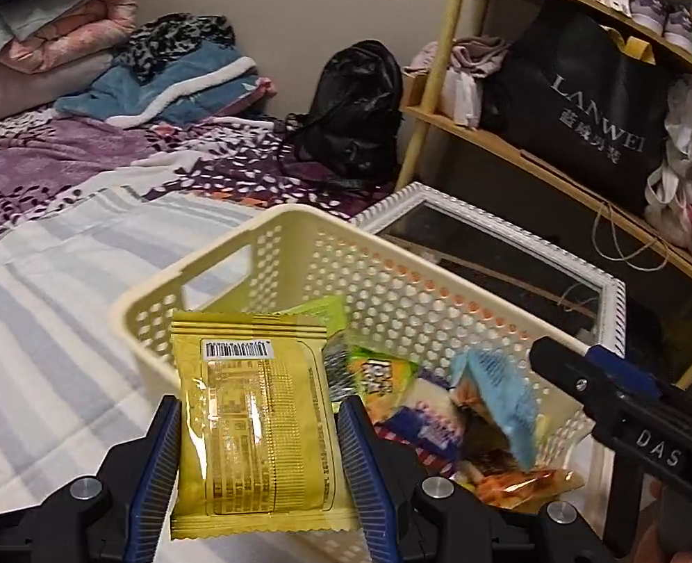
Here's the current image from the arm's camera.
[request] Tell me how far into the scene point [97, 306] sits, measured from the camera.
[reply] About 34.9cm.
[request] Does point [508, 256] lie beyond 29cm of the camera? Write 1 for yes and 0 for no.
[reply] 1
[request] Camera distance of point [561, 130]?
[reply] About 62.4cm.
[request] Depth reading at point [62, 310]?
[reply] About 33.6cm.
[request] Find the distance between point [508, 256] and point [390, 559].
[reply] About 60.7cm.
[request] Identify the one closer to the camera: point [464, 388] or point [416, 44].
[reply] Point [464, 388].
